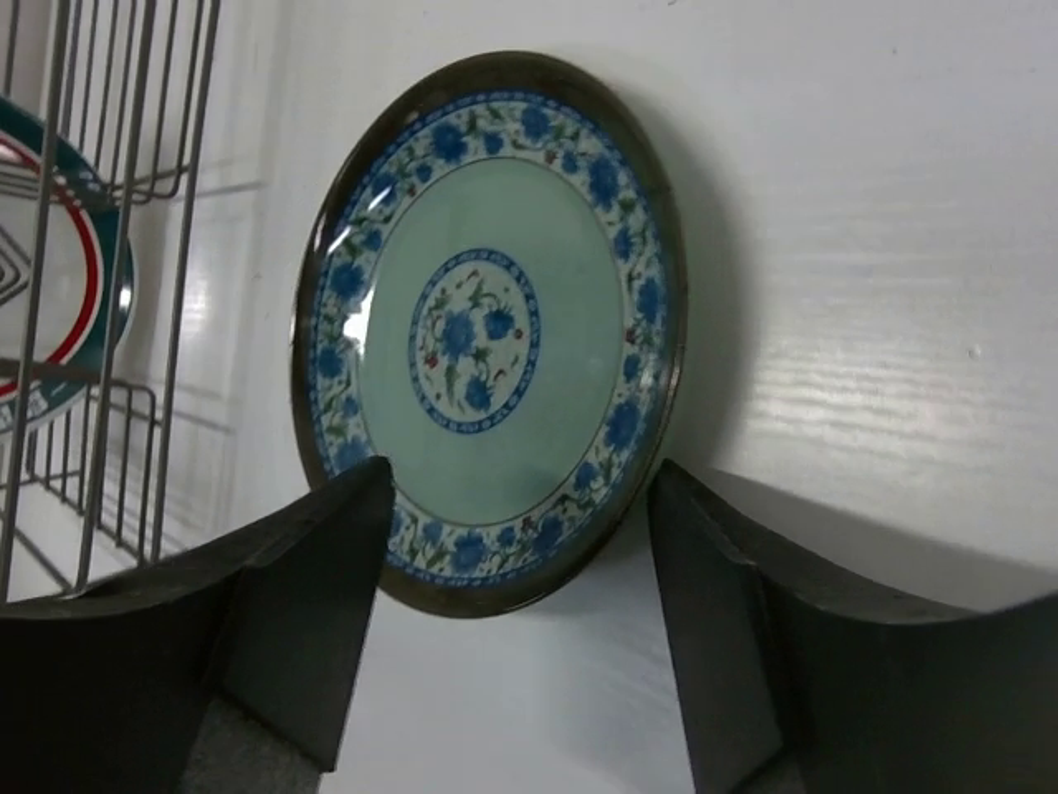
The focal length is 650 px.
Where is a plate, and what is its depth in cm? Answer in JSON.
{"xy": [490, 310], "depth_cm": 18.5}
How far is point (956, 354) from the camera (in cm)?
11.5
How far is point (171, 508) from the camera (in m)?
0.32
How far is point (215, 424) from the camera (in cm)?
29.7
